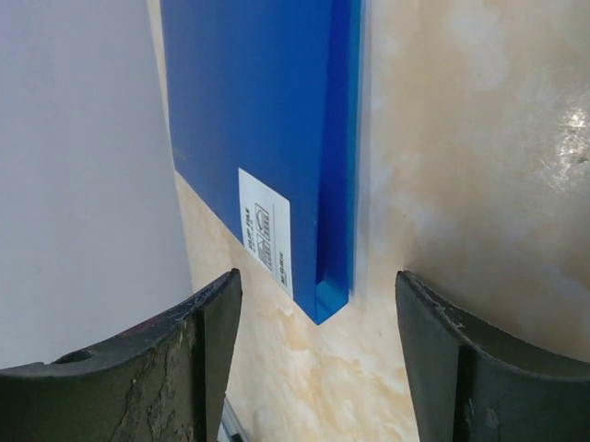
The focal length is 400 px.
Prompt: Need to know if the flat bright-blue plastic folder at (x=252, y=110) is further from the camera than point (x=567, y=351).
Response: yes

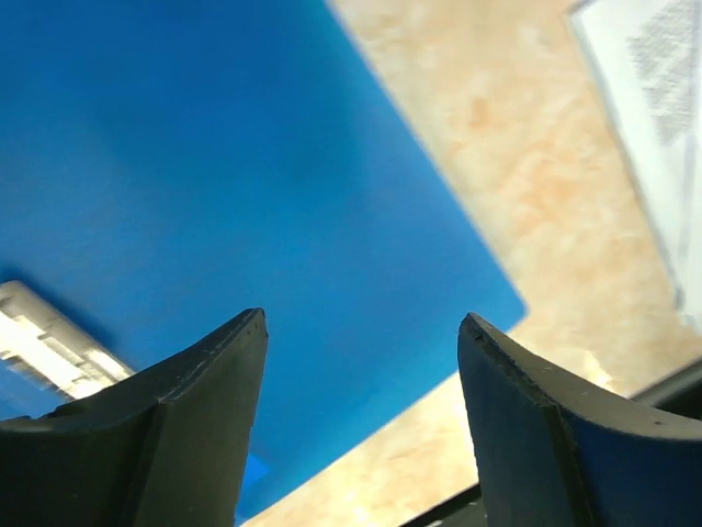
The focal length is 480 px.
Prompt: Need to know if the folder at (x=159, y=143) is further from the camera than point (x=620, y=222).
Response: no

